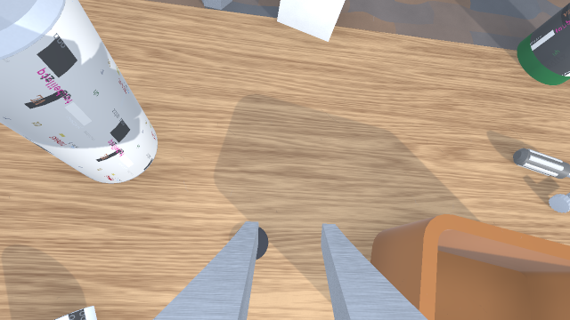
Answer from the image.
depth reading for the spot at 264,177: 22.4 cm.
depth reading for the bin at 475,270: 22.1 cm.
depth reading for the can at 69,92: 11.5 cm.
